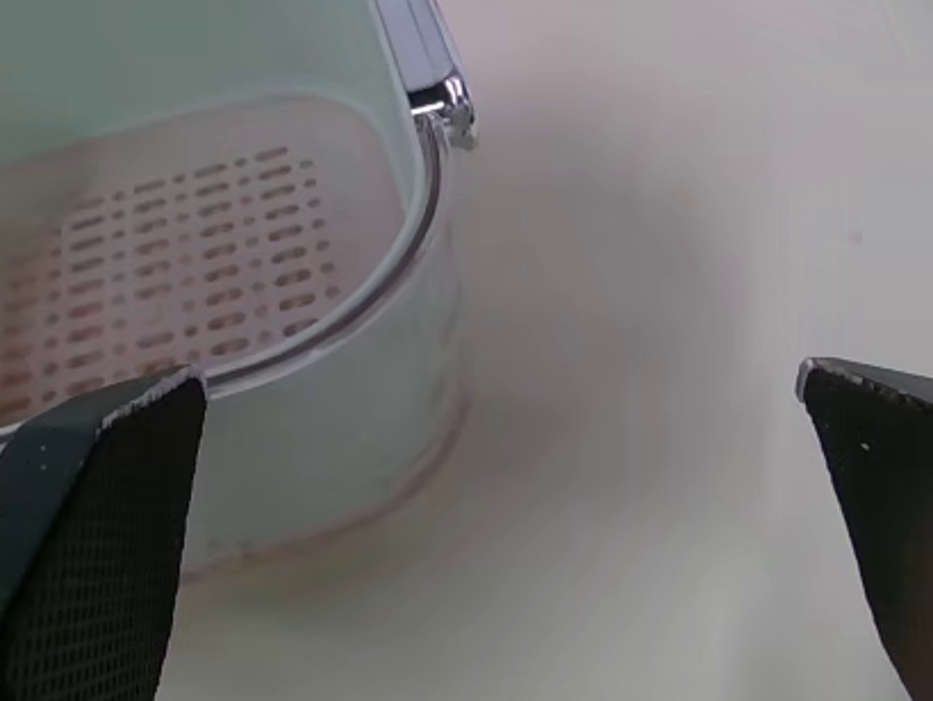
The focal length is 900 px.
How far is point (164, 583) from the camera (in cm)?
8.2
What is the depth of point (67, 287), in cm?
22.8
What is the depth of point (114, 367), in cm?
21.3
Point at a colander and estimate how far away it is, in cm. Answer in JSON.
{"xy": [28, 176], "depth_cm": 24.7}
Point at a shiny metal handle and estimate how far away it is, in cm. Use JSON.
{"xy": [422, 46], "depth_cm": 16.3}
